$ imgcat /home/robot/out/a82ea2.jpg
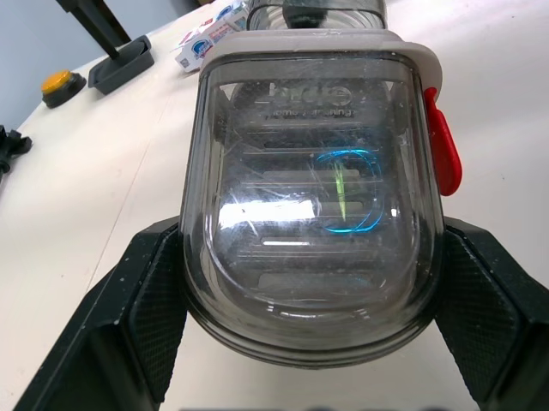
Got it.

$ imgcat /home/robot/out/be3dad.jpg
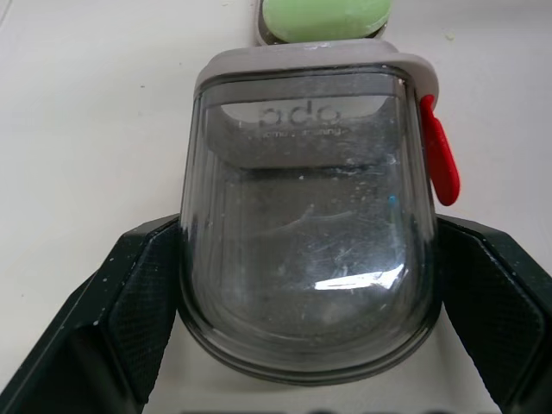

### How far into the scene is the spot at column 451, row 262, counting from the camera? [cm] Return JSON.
{"estimate_cm": 8.2}

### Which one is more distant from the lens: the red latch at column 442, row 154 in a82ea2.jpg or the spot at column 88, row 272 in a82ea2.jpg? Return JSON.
{"estimate": "spot at column 88, row 272 in a82ea2.jpg"}

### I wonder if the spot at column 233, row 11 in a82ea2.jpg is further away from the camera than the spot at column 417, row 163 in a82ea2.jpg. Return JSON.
{"estimate": true}

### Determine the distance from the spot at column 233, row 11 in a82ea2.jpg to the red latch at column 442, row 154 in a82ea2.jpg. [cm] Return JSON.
{"estimate_cm": 35.2}

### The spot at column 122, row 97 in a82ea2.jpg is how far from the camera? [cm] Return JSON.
{"estimate_cm": 50.4}

